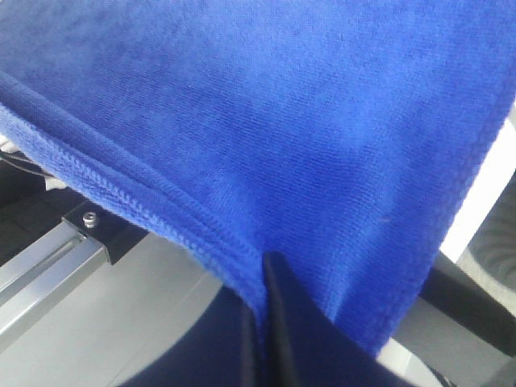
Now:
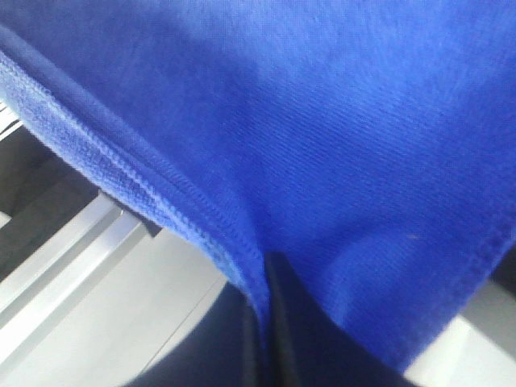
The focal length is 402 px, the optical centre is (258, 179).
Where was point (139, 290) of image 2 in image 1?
[92, 321]
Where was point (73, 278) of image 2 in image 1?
[29, 301]
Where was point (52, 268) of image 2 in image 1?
[7, 291]
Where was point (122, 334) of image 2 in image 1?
[71, 369]
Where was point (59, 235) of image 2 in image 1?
[15, 261]
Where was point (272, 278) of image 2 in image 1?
on the gripper
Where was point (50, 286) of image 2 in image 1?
[4, 309]
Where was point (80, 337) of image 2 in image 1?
[29, 366]
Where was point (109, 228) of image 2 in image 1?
[67, 255]
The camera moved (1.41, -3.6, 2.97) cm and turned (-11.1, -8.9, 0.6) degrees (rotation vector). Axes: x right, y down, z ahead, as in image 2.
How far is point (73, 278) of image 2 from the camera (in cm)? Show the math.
Match in image 1: (29, 301)
Lens distortion: small
Without the rotation = (29, 301) rotated by (11.1, 8.9, -0.6) degrees = (113, 216)
Shift in y = 216 − 278 = -62 px
Pixels from centre = 216 − 179 = 37 px
Depth = (focal length × move down − pixels from centre × move ahead) ÷ shift = (402 × (-3.6) − 37 × 2.97) ÷ (-62) = (-1447.2 − 109.89) ÷ (-62) = -1557.09 ÷ (-62) = 25.1 cm
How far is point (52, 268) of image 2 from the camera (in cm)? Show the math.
Match in image 1: (7, 291)
Lens distortion: small
Without the rotation = (7, 291) rotated by (11.1, 8.9, -0.6) degrees = (94, 207)
Shift in y = 207 − 268 = -61 px
Pixels from centre = 207 − 179 = 28 px
Depth = (focal length × move down − pixels from centre × move ahead) ÷ shift = (402 × (-3.6) − 28 × 2.97) ÷ (-61) = (-1447.2 − 83.16) ÷ (-61) = -1530.36 ÷ (-61) = 25.1 cm
